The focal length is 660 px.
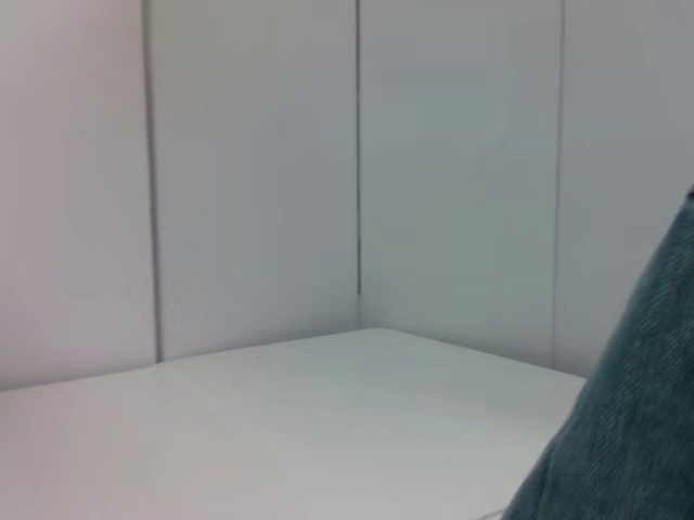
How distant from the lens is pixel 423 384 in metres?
0.76

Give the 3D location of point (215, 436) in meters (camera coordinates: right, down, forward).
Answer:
(-0.113, 0.158, 0.608)

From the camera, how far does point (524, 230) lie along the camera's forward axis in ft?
2.90

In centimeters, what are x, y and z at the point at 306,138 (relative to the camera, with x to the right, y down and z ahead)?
(-5.0, -19.7, 102.8)

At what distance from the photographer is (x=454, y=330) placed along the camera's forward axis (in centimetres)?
99.3

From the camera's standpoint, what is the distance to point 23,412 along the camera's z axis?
691 mm

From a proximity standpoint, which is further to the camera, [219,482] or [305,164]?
[305,164]

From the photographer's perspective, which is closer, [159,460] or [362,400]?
[159,460]

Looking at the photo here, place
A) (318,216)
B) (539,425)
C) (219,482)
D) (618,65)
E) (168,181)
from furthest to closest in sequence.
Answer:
(318,216)
(168,181)
(618,65)
(539,425)
(219,482)

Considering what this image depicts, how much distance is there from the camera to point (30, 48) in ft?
2.59

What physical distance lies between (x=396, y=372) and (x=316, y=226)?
0.33m

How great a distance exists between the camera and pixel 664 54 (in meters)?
0.73

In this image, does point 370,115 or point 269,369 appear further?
point 370,115

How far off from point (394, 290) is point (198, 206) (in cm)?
34.7

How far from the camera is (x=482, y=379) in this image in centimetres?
77.6

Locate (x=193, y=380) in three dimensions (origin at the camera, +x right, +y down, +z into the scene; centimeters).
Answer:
(-17.3, 14.0, 79.3)

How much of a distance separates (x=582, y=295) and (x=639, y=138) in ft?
0.65

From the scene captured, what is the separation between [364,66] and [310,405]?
60.8 centimetres

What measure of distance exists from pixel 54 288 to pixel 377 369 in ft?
1.36

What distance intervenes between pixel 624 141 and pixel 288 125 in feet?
1.55

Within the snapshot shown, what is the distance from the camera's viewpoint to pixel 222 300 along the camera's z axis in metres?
0.97

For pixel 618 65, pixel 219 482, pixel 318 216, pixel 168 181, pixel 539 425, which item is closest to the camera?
pixel 219 482

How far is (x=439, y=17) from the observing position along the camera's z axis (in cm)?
95.4
